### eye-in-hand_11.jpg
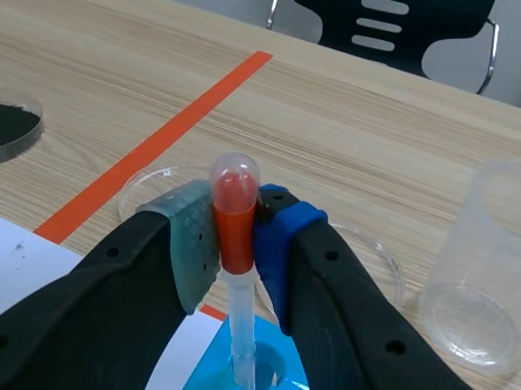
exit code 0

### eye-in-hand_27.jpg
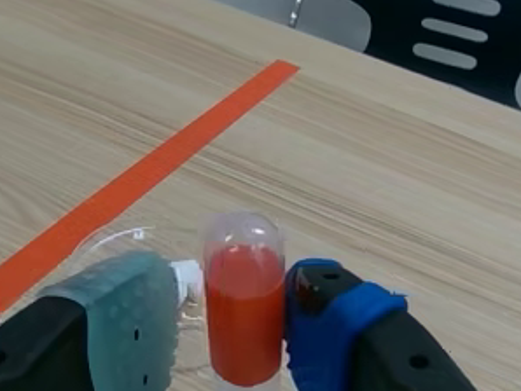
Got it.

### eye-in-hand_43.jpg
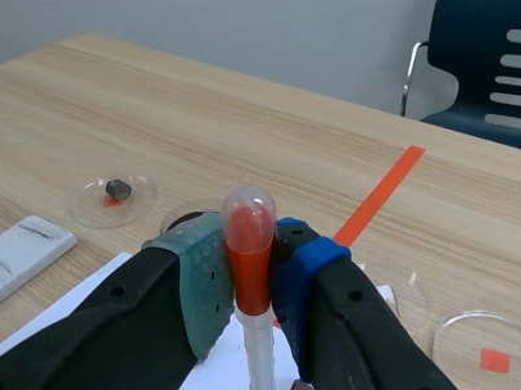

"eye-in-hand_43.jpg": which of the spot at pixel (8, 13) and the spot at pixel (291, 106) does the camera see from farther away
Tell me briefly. I think the spot at pixel (8, 13).
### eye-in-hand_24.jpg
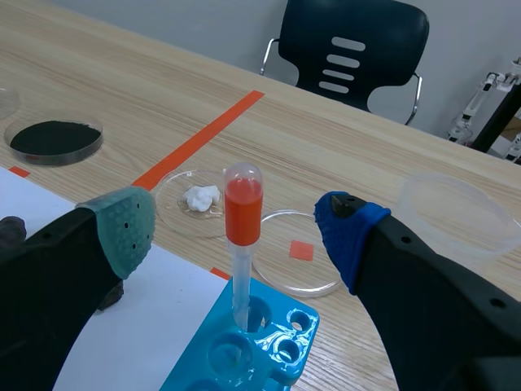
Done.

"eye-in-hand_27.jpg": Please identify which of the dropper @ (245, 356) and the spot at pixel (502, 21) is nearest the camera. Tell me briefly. The dropper @ (245, 356) is closest.
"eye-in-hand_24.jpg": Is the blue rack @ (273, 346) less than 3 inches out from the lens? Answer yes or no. No
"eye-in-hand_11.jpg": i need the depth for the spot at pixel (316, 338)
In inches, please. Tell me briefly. Close to 3.3 inches.
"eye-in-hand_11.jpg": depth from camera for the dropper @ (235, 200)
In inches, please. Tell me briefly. The dropper @ (235, 200) sits about 4.0 inches away.
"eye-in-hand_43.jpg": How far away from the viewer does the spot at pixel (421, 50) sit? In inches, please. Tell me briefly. It's 47.5 inches away.
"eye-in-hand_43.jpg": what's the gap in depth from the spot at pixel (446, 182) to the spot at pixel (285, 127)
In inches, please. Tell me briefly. The spot at pixel (285, 127) is 4.1 inches farther back.
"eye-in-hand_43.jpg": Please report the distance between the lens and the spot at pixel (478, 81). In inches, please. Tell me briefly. The spot at pixel (478, 81) sits about 46.2 inches away.
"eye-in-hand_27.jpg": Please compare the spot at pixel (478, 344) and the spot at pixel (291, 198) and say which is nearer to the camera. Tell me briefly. The spot at pixel (478, 344).
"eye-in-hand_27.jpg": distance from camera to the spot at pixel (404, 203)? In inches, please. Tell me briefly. Looks like 15.8 inches.
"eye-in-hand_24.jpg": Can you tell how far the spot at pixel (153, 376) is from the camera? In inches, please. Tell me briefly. It's roughly 7.6 inches from the lens.
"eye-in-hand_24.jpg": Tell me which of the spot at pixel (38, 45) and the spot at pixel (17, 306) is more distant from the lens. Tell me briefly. I'd go with the spot at pixel (38, 45).
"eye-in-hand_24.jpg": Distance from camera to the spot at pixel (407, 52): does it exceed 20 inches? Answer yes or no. Yes
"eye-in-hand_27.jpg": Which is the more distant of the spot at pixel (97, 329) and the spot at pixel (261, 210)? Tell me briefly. I'd go with the spot at pixel (261, 210).
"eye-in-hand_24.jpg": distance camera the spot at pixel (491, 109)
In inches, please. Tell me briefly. 57.8 inches or so.
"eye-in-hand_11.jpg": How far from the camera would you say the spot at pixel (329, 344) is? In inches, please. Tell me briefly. It's 3.0 inches away.
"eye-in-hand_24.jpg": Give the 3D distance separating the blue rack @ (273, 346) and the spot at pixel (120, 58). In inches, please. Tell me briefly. They're about 20.6 inches apart.
